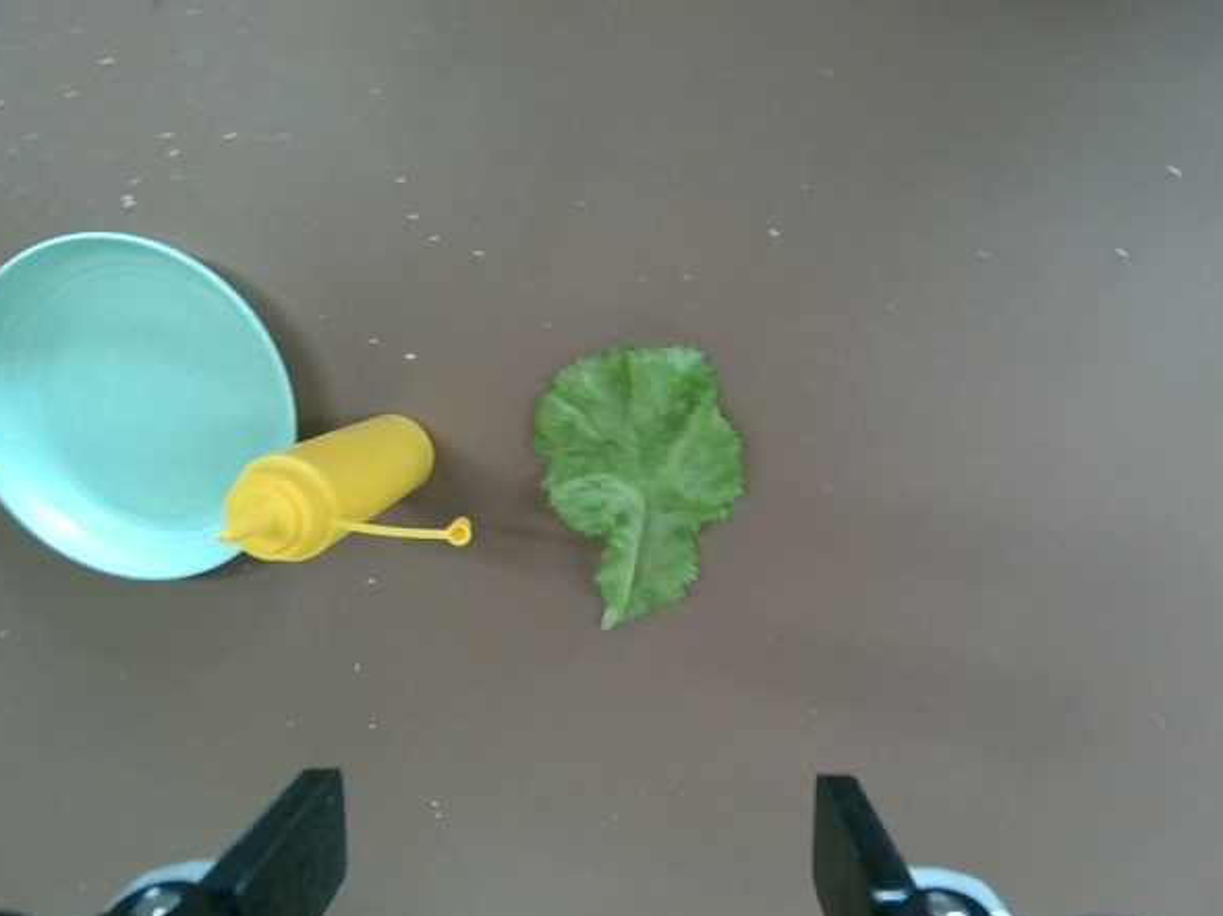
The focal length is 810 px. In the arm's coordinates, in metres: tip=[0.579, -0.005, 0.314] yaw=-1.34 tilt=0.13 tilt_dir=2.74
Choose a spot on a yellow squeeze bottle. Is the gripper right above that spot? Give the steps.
Yellow squeeze bottle: at (299, 498)
Spot straight below the gripper: (654, 489)
Gap right in the picture: about -0.140 m
Gap up in the picture: about 0.025 m
Picture right, in the arm's axes = (cos(yaw), sin(yaw)) = (cos(-1.34), sin(-1.34)) = (0.229, -0.973)
Picture up, in the arm's axes = (-sin(yaw), cos(yaw)) = (0.973, 0.229)
Move = gap right * picture right + gap up * picture up = -0.140 * (0.229, -0.973) + 0.025 * (0.973, 0.229) = (-0.008, 0.142) m
New position = tip + move = (0.579, -0.005) + (-0.008, 0.142) = (0.571, 0.137) m
Distance to move = sqrt((-0.008)^2 + 0.142^2) = 0.142 m
Lined up (within 0.02 m)? 0.142 >= 0.02, so no
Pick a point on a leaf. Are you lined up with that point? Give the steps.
Leaf: at (637, 444)
Spot straight below the gripper: (654, 489)
Gap right in the picture: about -0.009 m
Gap up in the picture: about 0.026 m
Picture right, in the arm's axes = (cos(yaw), sin(yaw)) = (cos(-1.34), sin(-1.34)) = (0.229, -0.973)
Picture up, in the arm's axes = (-sin(yaw), cos(yaw)) = (0.973, 0.229)
Move = gap right * picture right + gap up * picture up = -0.009 * (0.229, -0.973) + 0.026 * (0.973, 0.229) = (0.023, 0.015) m
New position = tip + move = (0.579, -0.005) + (0.023, 0.015) = (0.602, 0.010) m
Distance to move = sqrt(0.023^2 + 0.015^2) = 0.027 m
Lined up (within 0.02 m)? 0.027 >= 0.02, so no
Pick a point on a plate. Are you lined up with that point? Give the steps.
Plate: at (129, 382)
Spot straight below the gripper: (654, 489)
Gap right in the picture: about -0.312 m
Gap up in the picture: about 0.064 m
Picture right, in the arm's axes = (cos(yaw), sin(yaw)) = (cos(-1.34), sin(-1.34)) = (0.229, -0.973)
Picture up, in the arm's axes = (-sin(yaw), cos(yaw)) = (0.973, 0.229)
Move = gap right * picture right + gap up * picture up = -0.312 * (0.229, -0.973) + 0.064 * (0.973, 0.229) = (-0.009, 0.318) m
New position = tip + move = (0.579, -0.005) + (-0.009, 0.318) = (0.570, 0.313) m
Distance to move = sqrt((-0.009)^2 + 0.318^2) = 0.318 m
Lined up (within 0.02 m)? 0.318 >= 0.02, so no
